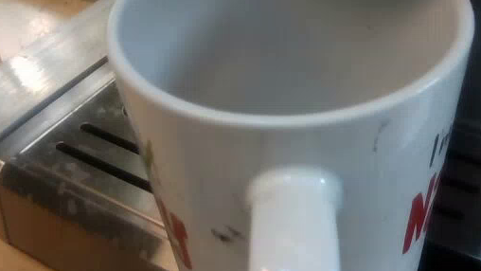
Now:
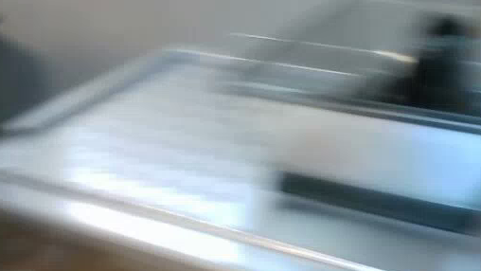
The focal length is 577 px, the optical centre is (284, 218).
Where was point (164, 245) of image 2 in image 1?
out of view
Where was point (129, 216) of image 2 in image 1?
out of view
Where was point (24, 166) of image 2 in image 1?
out of view
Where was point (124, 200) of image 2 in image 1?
out of view
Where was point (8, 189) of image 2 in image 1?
out of view
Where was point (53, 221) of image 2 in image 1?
out of view
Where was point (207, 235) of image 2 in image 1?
out of view
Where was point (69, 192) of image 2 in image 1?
out of view
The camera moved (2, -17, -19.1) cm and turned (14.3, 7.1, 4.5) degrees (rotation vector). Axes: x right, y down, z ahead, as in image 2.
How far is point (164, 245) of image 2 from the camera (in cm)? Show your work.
Match in image 1: out of view, so can't triangulate
Depth by eye ≈ 26.8 cm
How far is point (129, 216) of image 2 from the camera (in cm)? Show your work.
Match in image 1: out of view, so can't triangulate
Depth by eye ≈ 29.3 cm
